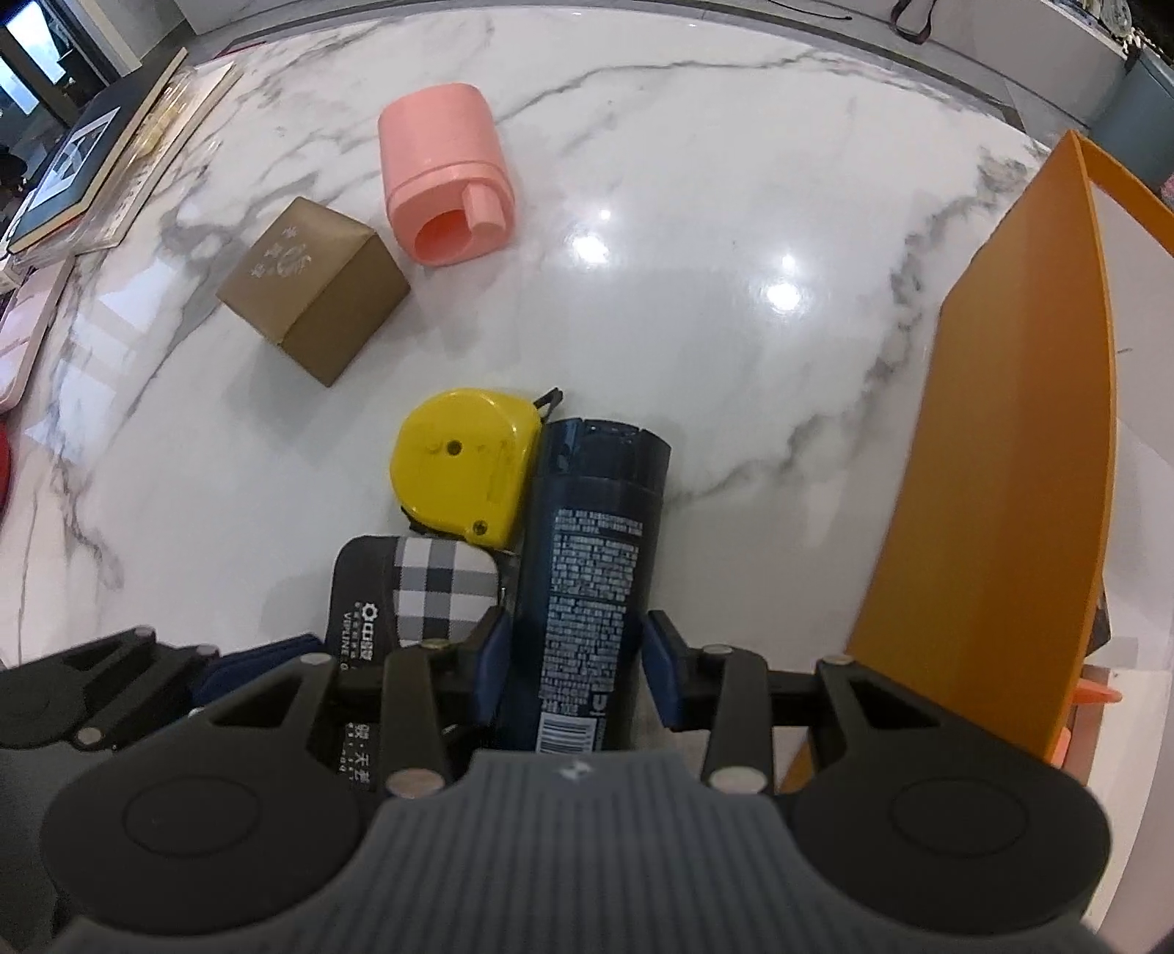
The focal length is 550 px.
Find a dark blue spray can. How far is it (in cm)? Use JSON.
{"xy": [588, 558], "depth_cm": 13.6}
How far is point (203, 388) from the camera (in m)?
0.227
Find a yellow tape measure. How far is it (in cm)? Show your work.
Location: (461, 470)
Endpoints: (442, 532), (481, 389)
Span in pixels = √((481 − 442)² + (532 − 389)²) = 148 px
Physical span ≈ 5.1 cm
Depth = focal length × physical span / span in pixels = 550 × 5.1 / 148 = 19.0 cm
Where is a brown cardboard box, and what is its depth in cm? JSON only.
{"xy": [315, 286], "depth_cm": 18.0}
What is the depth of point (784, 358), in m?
0.202
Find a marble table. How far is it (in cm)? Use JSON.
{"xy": [734, 183], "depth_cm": 22.5}
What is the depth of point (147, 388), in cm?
23.3
